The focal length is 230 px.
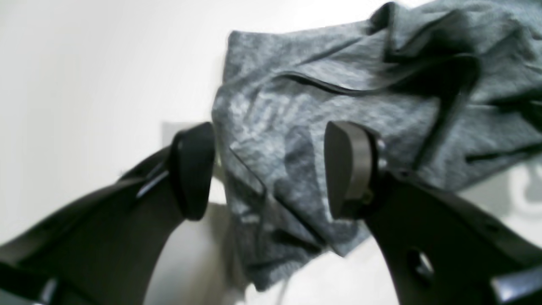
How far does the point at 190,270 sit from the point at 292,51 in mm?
173

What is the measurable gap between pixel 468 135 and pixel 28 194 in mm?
320

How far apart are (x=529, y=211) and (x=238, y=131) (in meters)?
0.249

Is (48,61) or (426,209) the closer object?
(426,209)

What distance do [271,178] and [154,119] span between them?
0.321 feet

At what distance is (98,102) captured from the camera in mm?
167

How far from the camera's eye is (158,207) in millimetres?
76

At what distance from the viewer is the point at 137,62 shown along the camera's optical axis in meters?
0.173

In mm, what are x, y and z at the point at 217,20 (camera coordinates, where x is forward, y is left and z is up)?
(182, 46, 107)

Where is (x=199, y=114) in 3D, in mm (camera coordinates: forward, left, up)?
(173, 57, 31)

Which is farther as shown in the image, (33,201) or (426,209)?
(33,201)

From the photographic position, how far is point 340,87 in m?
0.168

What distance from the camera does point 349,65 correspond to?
0.174m

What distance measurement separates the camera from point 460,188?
177 millimetres

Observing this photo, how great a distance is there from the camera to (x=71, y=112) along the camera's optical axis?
164 millimetres

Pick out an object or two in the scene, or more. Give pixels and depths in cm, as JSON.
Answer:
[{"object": "T-shirt", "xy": [338, 105], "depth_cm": 17.0}]

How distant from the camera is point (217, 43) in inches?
7.10

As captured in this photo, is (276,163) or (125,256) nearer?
(125,256)
